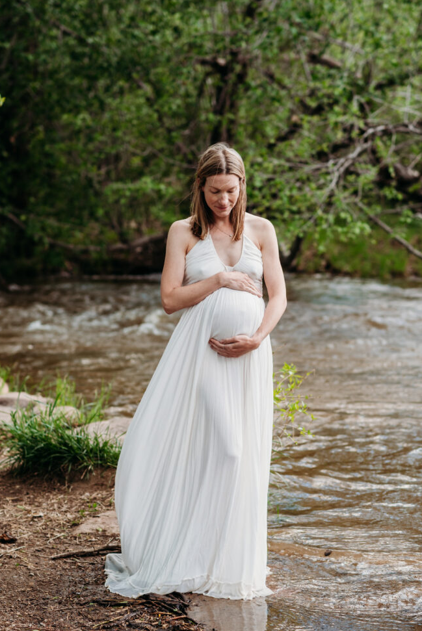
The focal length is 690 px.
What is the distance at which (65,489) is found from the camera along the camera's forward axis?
5096mm

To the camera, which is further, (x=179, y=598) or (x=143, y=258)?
(x=143, y=258)

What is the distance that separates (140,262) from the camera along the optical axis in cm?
1999

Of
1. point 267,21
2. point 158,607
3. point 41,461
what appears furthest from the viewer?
point 267,21

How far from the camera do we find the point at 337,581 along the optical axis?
12.7 feet

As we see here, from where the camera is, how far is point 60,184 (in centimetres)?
1917

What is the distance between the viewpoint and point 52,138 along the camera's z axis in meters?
18.4

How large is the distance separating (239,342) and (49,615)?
1648 millimetres

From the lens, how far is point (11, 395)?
7099 millimetres

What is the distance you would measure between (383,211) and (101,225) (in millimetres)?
9203

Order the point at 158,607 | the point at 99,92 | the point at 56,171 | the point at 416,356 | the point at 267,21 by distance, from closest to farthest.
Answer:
the point at 158,607, the point at 416,356, the point at 267,21, the point at 99,92, the point at 56,171

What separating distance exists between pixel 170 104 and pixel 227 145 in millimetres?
11438

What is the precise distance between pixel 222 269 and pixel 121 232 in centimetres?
1643

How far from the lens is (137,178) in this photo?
19.0m

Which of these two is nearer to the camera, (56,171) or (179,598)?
(179,598)

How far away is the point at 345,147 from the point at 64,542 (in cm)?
1230

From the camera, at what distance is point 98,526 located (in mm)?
4512

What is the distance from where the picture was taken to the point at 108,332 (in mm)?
12778

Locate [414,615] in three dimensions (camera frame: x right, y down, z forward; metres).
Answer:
(1.01, 1.50, 3.42)

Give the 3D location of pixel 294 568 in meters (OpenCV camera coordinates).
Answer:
(0.50, 1.50, 4.06)

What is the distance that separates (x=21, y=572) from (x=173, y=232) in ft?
6.84

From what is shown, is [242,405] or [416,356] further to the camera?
[416,356]

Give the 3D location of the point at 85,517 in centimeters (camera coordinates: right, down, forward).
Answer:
(-85, 137, 467)
